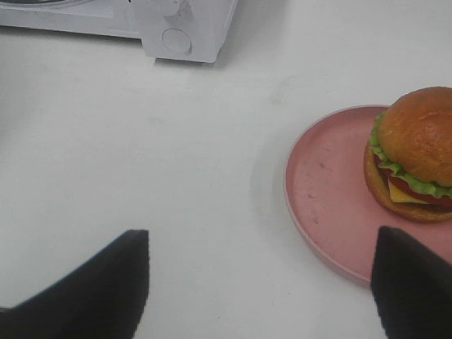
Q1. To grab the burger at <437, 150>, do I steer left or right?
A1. Right.

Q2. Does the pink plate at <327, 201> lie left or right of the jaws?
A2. Right.

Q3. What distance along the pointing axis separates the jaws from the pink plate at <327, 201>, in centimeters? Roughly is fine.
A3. 26cm.

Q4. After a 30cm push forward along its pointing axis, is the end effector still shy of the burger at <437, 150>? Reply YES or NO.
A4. NO.

